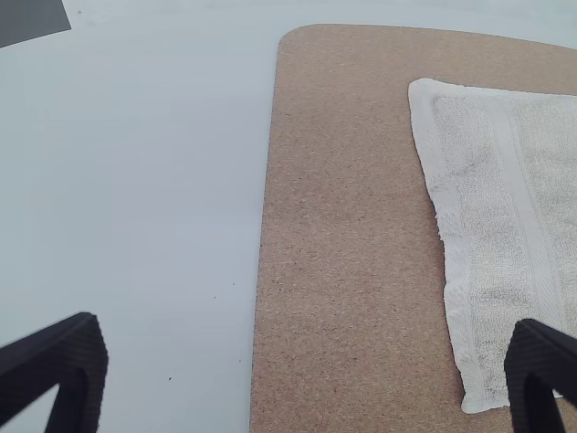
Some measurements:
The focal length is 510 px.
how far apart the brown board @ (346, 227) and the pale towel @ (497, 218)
about 10.8 cm
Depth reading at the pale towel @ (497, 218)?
about 32.7 cm
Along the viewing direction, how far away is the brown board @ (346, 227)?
about 33.0 cm
